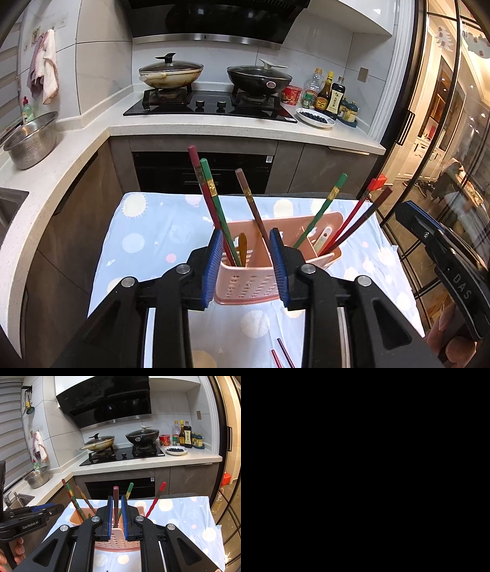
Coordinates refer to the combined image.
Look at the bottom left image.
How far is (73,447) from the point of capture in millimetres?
1063

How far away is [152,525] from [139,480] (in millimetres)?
714

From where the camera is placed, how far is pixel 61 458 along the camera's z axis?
0.875m

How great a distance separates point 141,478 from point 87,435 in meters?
0.947

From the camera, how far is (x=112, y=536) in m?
0.211

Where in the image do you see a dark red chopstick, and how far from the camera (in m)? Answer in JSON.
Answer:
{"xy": [116, 495], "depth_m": 0.128}

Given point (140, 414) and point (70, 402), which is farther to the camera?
point (140, 414)

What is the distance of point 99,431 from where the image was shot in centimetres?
120.1

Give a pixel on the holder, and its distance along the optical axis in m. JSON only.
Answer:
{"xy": [117, 542], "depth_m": 0.223}

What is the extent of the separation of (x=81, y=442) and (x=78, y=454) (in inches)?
7.97

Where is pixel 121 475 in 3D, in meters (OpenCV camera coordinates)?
(0.009, 0.009, 0.771)

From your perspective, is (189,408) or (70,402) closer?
(70,402)

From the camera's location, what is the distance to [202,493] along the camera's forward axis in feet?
2.360

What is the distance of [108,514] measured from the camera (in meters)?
0.085

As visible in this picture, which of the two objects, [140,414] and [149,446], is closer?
[149,446]

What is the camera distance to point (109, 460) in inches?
34.45

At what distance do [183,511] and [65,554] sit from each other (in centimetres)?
42.1

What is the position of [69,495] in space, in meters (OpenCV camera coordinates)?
(-0.139, 0.059, 0.253)

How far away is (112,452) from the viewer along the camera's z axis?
1063mm
